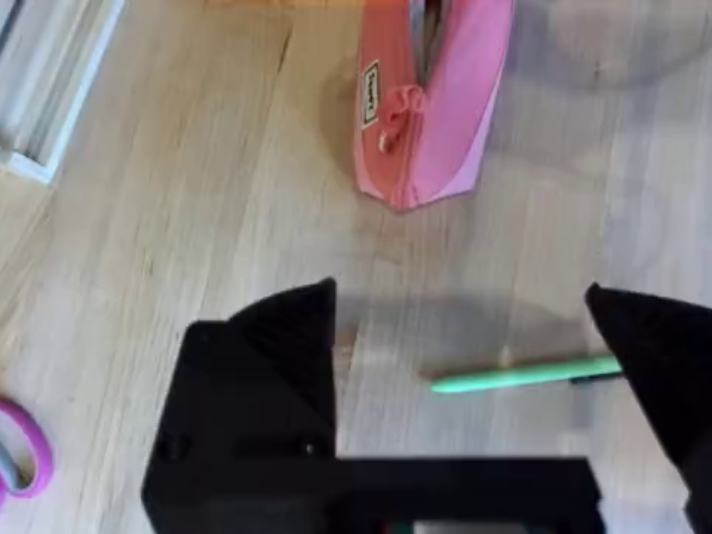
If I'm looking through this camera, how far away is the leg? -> This image doesn't seem to have a leg in it.
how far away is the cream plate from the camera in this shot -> There isn't a cream plate in this view.
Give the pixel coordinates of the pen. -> 519,376
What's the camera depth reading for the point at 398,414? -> Around 340 mm.
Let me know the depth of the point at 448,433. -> That's 336 mm.
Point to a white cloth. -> No white cloth in view, so I can't say.
